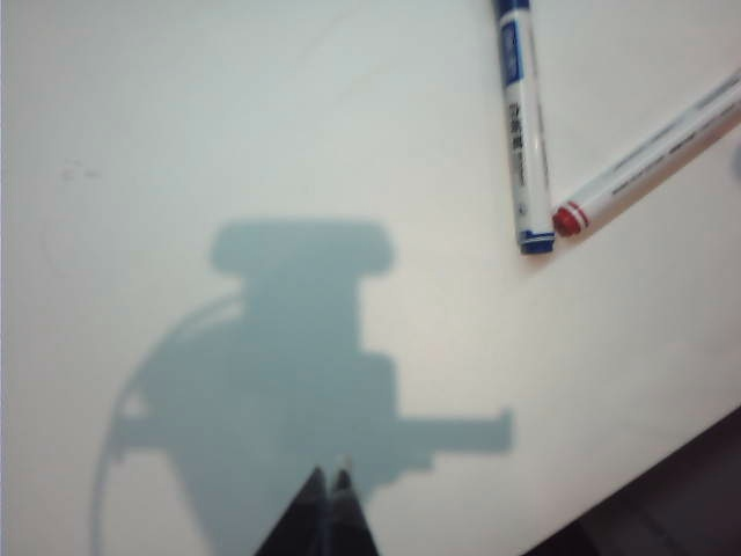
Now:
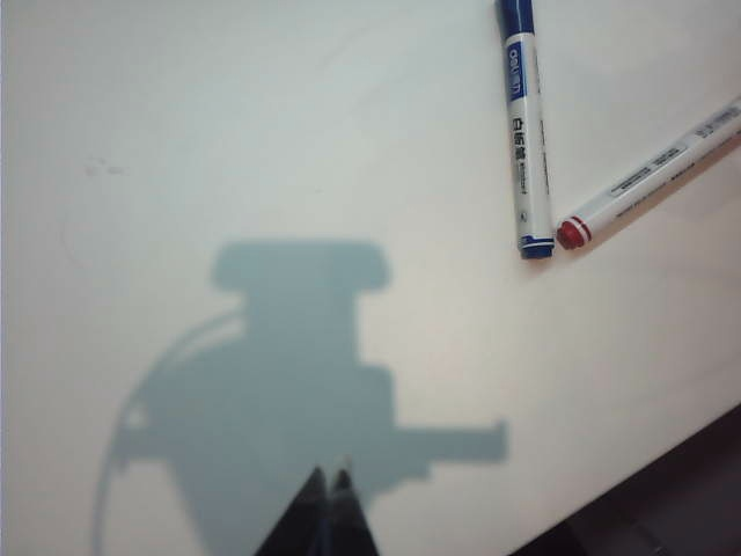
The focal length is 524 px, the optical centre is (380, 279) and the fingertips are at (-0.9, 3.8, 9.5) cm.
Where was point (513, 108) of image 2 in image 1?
[509, 93]
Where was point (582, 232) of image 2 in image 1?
[579, 218]
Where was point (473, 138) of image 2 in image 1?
[467, 127]
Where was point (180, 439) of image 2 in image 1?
[178, 428]
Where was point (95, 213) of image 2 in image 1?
[76, 214]
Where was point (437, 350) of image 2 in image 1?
[439, 340]
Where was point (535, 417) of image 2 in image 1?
[540, 408]
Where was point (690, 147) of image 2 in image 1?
[688, 120]
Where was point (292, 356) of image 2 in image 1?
[293, 343]
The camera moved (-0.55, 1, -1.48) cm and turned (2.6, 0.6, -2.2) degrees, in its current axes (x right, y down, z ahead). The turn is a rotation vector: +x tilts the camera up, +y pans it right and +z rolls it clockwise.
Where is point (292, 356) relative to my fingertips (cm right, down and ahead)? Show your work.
Match in image 1: (293, 343)
Lens distortion: small
Corrected for the turn = (293, 343) rotated by (-2.6, -0.6, 2.2) degrees = (284, 364)
Disparity in x = 284 - 292 = -8 px, too small to triangulate
Estimated depth ≈ 27.3 cm
Right of the camera = (x - centre x) · depth / focal length = (292 - 380) · 27.3 / 524 = -4.6 cm
Down from the camera = (y - centre y) · depth / focal length = (356 - 279) · 27.3 / 524 = 4.0 cm
From the fingertips = (right, down, depth) - fingertips = (-4.6, 4.0, 27.3) - (-0.9, 3.8, 9.5) = (-3.7, 0.2, 17.8) cm
Would closing now pinch that exact spot? no
